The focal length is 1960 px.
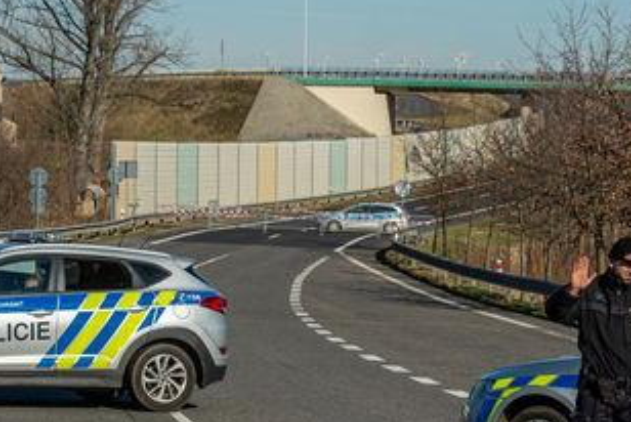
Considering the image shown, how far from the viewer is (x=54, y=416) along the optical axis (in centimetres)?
1796

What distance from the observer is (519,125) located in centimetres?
5539

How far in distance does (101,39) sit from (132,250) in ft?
189

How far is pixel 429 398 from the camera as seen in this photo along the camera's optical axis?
2016 cm

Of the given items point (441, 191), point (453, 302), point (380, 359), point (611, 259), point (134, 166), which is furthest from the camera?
point (134, 166)

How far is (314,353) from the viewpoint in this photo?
2615 cm

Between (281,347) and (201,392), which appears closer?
(201,392)

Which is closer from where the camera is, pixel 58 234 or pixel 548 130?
pixel 548 130

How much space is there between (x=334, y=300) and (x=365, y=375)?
17248 mm

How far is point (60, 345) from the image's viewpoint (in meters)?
18.3

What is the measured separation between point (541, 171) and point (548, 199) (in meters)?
0.86

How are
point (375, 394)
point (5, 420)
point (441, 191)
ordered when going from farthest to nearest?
point (441, 191), point (375, 394), point (5, 420)

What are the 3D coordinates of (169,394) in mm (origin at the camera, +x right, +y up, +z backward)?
(-1369, -1720, -18541)

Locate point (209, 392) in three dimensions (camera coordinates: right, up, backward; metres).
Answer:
(-1.09, -1.88, -20.50)

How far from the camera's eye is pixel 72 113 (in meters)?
77.2

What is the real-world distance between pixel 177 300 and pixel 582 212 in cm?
2002

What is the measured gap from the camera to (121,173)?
77.8 m

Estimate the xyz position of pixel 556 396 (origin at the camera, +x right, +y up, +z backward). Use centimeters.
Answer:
(158, -122, -1284)

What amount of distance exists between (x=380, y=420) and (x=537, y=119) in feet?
110

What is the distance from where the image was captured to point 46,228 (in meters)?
63.5

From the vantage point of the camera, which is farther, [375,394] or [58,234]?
[58,234]

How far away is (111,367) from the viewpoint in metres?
18.5

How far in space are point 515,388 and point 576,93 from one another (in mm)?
30645
